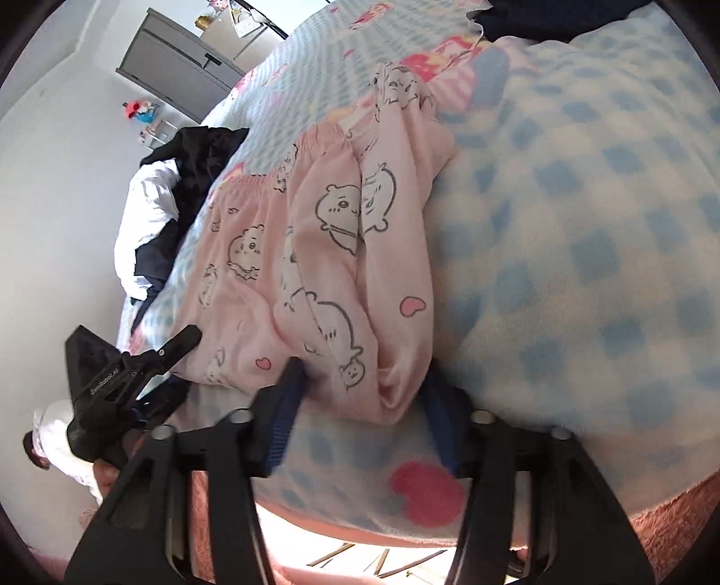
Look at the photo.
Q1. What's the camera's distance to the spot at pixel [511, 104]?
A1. approximately 96 millimeters

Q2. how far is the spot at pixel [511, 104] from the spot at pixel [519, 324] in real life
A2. approximately 106 millimeters

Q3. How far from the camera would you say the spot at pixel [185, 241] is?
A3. approximately 450 millimeters

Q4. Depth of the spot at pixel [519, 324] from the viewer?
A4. approximately 77 millimeters

